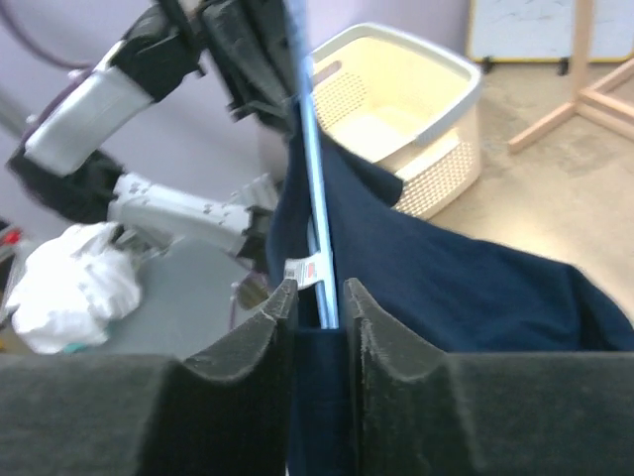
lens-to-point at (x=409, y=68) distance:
72.9 centimeters
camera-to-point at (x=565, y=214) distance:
57.6 centimeters
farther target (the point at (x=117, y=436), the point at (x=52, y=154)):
the point at (x=52, y=154)
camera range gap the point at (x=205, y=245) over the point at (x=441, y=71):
24.2 centimeters
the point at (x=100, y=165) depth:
52.9 centimeters
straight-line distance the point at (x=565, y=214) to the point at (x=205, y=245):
69.6 centimeters
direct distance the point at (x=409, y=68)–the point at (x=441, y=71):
11.1 centimeters
